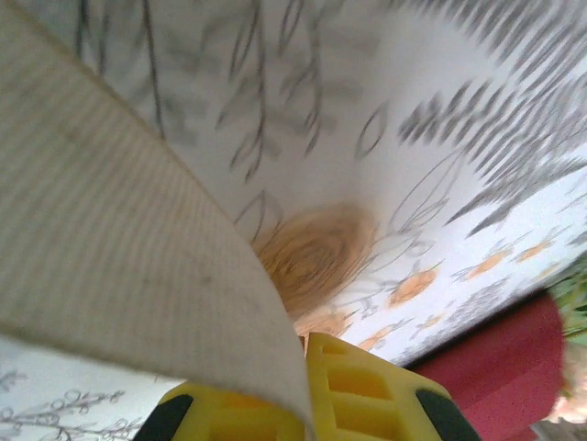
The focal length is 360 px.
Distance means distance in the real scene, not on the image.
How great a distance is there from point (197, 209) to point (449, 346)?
0.781 ft

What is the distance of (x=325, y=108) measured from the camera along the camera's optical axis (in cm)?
5.2

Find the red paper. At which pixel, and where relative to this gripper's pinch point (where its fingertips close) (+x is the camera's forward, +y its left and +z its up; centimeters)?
(509,358), offset (13.9, -13.8, -5.6)

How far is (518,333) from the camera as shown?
236mm

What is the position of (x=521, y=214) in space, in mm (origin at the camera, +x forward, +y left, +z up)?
(120, -76, 2)

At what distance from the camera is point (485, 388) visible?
0.23 metres

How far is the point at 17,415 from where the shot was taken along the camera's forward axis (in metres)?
0.07

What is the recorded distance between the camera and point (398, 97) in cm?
5.7

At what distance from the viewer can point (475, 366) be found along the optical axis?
0.762 ft

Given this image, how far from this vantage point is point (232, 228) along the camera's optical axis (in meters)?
0.06

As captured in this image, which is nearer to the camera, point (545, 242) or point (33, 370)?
point (33, 370)

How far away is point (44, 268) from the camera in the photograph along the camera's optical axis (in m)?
0.03

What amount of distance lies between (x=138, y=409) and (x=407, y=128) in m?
0.10

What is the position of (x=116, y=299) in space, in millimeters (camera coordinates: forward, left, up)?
(38, 19, -8)

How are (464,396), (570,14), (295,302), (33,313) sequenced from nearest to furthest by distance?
(33,313)
(570,14)
(295,302)
(464,396)

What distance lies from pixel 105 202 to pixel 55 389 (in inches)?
2.22

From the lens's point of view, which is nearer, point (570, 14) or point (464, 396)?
point (570, 14)

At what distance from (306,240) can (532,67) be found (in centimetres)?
5.4
